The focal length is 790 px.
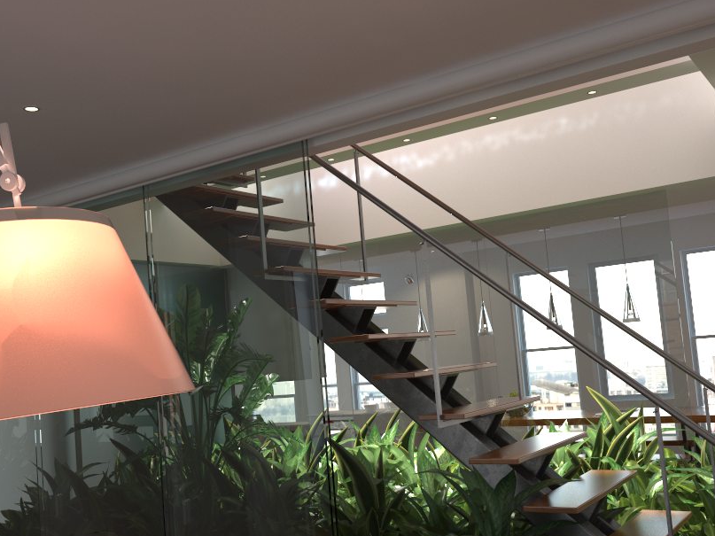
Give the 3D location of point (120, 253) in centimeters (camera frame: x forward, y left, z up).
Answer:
(100, 30, 2)

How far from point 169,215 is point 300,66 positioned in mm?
1266

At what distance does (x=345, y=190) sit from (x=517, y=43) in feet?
11.3

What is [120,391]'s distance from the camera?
87 cm

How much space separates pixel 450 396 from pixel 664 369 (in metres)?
1.85

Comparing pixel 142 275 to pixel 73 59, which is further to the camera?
pixel 142 275

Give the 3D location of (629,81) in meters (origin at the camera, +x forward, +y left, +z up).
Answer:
(4.01, -1.38, 0.95)

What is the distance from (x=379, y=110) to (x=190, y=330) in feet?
4.25

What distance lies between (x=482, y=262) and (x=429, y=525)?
2504mm

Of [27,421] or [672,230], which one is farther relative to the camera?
[672,230]

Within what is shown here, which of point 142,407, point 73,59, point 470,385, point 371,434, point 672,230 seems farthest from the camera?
point 672,230

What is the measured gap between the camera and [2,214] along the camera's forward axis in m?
0.91

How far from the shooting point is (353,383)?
5.88 metres

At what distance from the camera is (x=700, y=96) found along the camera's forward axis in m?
4.46

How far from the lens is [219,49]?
2.30 m

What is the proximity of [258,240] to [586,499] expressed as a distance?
159 cm

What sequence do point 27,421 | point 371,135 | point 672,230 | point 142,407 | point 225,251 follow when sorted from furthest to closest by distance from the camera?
point 672,230, point 27,421, point 142,407, point 225,251, point 371,135

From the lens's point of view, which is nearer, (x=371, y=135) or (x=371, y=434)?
(x=371, y=135)

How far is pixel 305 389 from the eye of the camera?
302 cm

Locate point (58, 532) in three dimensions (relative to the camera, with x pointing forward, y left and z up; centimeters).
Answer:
(384, 147, -130)

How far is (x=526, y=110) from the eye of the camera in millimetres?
4368

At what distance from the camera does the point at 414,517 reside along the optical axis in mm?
3369

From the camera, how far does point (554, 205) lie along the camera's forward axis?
4.93 m
